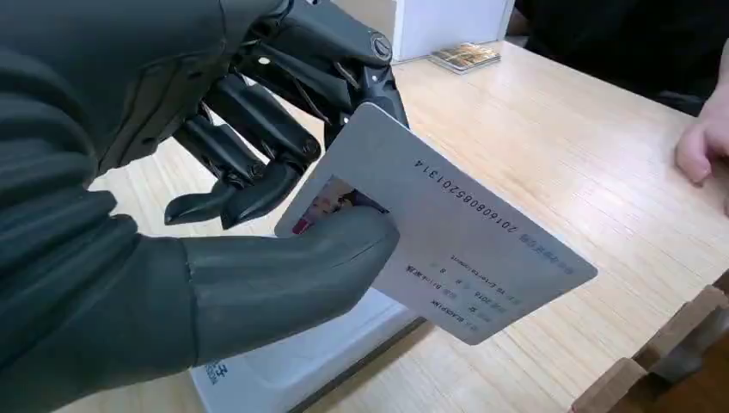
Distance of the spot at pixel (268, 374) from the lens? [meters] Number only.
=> 0.168
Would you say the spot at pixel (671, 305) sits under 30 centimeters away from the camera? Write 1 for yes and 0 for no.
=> 1
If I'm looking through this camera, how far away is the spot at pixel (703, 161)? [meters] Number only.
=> 0.331
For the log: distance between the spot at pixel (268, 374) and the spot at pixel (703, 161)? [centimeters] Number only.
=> 40.1
